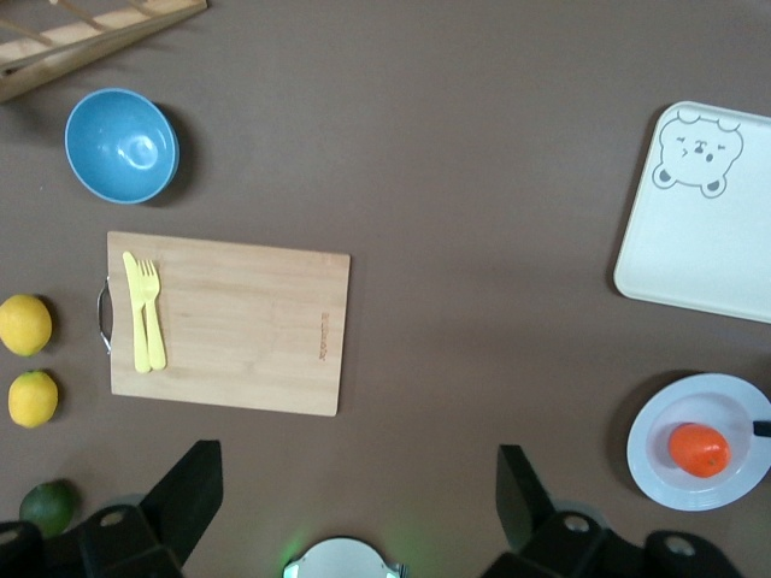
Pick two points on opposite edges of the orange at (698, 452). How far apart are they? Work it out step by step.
Physical size ≈ 7.6 cm
Opposite edges: (691, 475), (707, 426)
Apparent size = √((707 − 691)² + (475 − 426)²) = 52 px
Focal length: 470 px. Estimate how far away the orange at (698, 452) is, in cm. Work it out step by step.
Depth = focal length × physical size / apparent size = 470 × 7.6 / 52 = 68.7 cm
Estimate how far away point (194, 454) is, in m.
0.138
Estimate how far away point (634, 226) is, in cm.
64.0
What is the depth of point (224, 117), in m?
0.611
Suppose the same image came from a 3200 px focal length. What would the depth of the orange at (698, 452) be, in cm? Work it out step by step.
Depth = focal length × physical size / apparent size = 3200 × 7.6 / 52 = 467.7 cm
